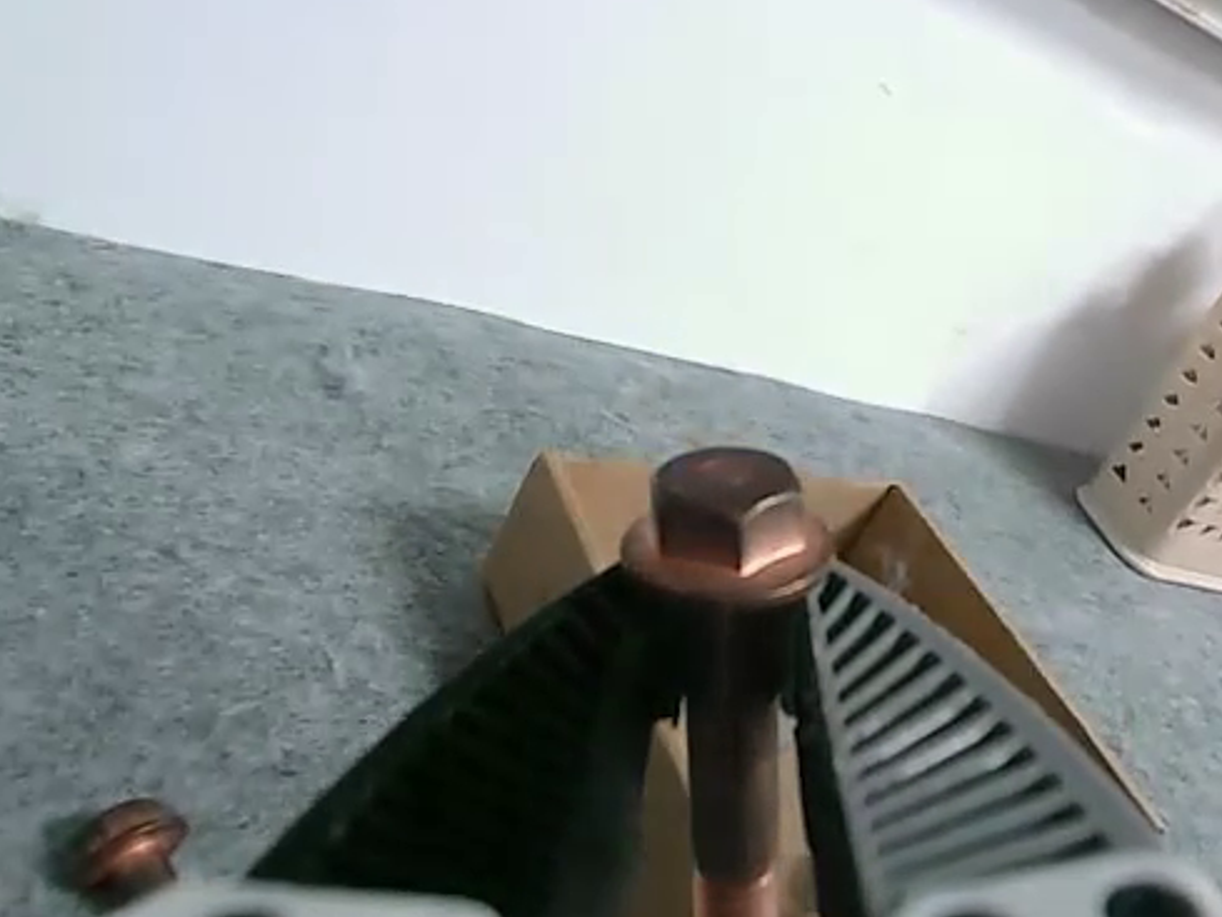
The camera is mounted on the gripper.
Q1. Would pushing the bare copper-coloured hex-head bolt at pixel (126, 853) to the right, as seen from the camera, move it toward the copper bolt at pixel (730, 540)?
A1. Yes

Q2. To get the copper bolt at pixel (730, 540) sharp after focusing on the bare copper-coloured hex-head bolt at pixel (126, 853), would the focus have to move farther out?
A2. No

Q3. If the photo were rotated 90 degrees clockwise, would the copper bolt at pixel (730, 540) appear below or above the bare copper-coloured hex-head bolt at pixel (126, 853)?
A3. Below

